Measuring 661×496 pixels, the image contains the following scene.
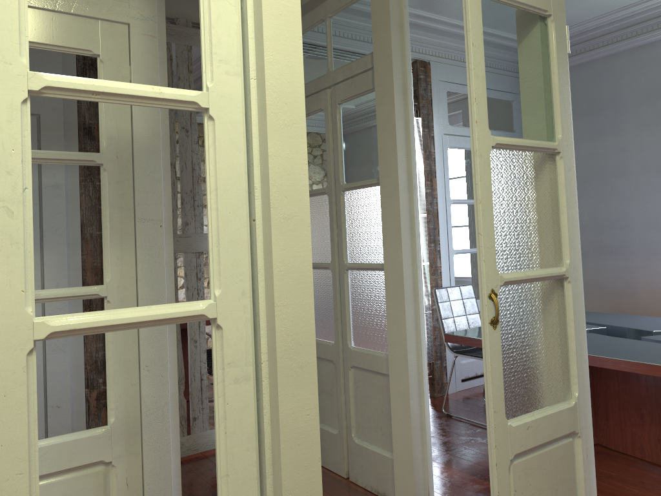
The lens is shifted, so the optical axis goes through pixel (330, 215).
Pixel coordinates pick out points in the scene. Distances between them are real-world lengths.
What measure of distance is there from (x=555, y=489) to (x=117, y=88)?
5.85 feet

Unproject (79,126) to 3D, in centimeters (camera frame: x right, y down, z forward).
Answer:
(-145, -52, 330)

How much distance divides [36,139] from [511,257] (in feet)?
8.62

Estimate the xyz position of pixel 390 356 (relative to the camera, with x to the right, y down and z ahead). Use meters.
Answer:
(0.28, 0.66, 2.69)

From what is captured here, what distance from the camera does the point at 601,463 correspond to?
10.5ft

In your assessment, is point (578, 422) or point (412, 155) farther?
point (412, 155)

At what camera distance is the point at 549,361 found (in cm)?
189

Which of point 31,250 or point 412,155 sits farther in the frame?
point 412,155

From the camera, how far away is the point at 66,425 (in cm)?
315

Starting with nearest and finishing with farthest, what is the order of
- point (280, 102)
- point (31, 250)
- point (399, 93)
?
point (31, 250), point (280, 102), point (399, 93)

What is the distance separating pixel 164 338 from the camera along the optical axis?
196 cm

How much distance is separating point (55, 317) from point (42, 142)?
249cm

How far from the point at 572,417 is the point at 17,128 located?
72.4 inches

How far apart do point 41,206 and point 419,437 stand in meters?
2.35

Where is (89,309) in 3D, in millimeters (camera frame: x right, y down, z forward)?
(-1377, 535, 3265)

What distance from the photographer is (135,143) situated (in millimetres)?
1943

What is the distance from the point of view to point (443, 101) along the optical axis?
16.1 ft

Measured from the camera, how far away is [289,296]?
1233mm

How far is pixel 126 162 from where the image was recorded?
193cm

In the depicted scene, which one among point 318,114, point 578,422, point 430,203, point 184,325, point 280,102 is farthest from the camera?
point 430,203

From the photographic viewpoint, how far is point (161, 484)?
192 centimetres

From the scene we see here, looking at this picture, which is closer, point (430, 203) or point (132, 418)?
point (132, 418)

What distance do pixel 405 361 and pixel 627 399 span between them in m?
1.57
